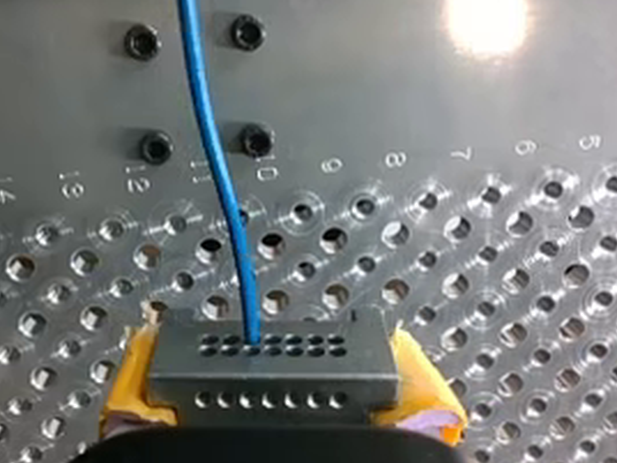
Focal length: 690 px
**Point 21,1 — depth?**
Approximately 19.0 centimeters.

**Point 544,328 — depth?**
Approximately 24.4 centimeters.

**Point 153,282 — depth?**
Approximately 22.1 centimeters.

